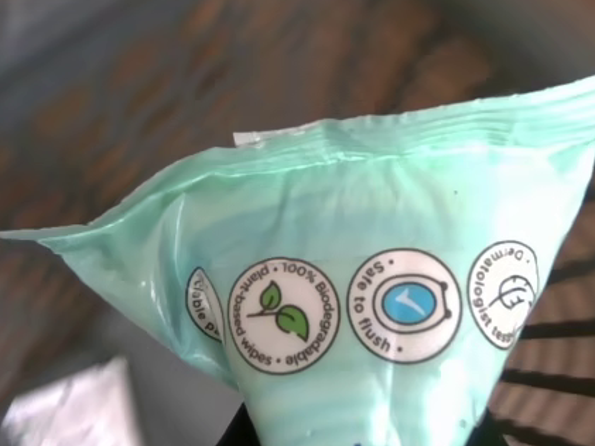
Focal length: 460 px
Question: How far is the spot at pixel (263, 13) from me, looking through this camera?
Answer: 50.6 cm

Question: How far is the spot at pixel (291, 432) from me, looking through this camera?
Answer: 6.7 cm

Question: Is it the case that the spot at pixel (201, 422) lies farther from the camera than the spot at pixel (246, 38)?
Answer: No

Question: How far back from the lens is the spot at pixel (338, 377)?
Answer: 7.0 cm

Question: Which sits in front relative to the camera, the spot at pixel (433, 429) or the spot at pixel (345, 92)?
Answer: The spot at pixel (433, 429)

